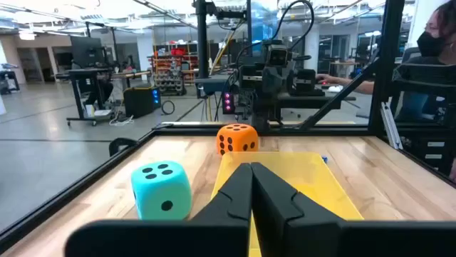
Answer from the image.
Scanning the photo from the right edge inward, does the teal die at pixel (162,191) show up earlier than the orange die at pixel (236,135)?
no
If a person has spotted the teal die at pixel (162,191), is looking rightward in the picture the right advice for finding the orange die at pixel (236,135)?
yes
